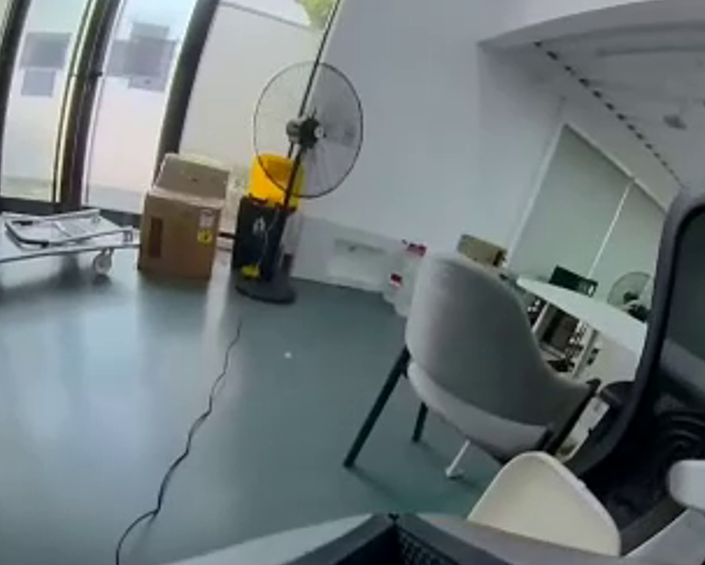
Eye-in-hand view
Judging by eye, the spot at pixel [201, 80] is 2.63 m from the camera.
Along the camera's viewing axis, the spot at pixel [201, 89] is 2.65 m out.
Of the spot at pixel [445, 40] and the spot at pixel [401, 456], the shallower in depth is the spot at pixel [401, 456].
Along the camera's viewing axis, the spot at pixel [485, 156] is 3.21 m out.
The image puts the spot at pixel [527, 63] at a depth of 2.97 m.
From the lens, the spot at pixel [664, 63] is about 2.01 m away.
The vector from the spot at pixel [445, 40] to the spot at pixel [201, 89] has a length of 2.02 m.
